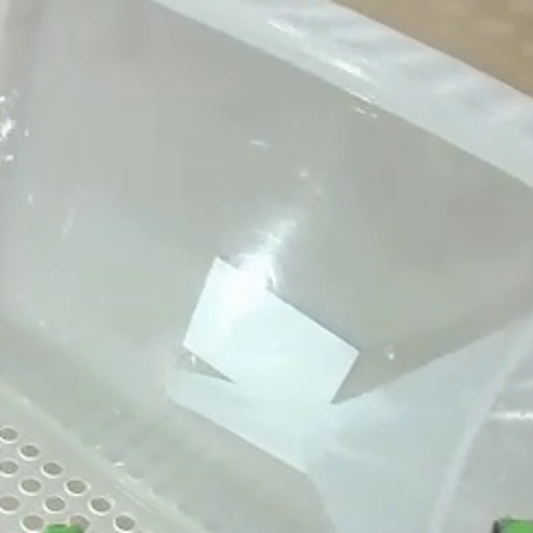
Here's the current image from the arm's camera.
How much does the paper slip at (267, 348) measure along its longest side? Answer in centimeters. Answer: 5.1 centimeters
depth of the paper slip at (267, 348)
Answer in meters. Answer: 0.233 meters
